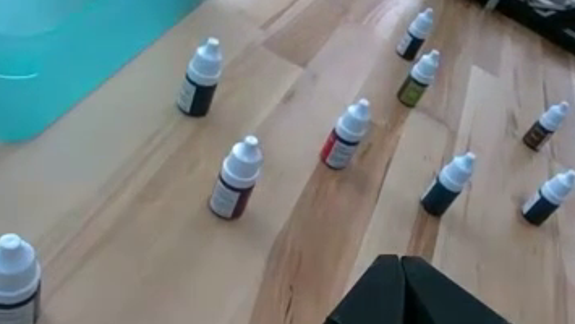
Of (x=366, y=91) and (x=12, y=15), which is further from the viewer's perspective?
(x=366, y=91)

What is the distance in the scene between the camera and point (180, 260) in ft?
0.815

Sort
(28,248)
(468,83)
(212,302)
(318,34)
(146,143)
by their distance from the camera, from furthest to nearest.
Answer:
1. (468,83)
2. (318,34)
3. (146,143)
4. (212,302)
5. (28,248)

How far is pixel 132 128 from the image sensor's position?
0.983 feet

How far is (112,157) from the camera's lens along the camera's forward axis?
28.0cm

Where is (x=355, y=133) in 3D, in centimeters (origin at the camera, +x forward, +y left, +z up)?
(31.5, -4.1, 1.7)

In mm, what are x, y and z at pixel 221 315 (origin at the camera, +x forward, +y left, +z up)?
(234, 29, -68)

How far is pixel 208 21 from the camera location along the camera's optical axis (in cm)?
40.4

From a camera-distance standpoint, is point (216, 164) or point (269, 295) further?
point (216, 164)

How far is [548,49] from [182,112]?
0.520m

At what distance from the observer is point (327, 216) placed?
299 mm

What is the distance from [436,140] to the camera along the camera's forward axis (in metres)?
0.397

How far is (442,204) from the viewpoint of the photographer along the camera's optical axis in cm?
32.7

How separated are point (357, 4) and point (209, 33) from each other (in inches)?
7.44

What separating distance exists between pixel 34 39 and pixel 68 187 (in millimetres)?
67

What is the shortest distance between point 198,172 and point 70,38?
0.088 m

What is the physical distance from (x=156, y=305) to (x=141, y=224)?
4.4cm

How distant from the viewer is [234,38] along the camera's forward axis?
400 mm

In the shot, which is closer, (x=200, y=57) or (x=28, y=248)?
(x=28, y=248)

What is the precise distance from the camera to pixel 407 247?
303 millimetres

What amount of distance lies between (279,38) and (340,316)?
369 millimetres

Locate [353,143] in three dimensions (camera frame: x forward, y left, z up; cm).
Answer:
(31.9, -4.1, 1.1)

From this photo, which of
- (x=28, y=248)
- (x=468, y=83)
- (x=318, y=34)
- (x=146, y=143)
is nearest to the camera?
(x=28, y=248)
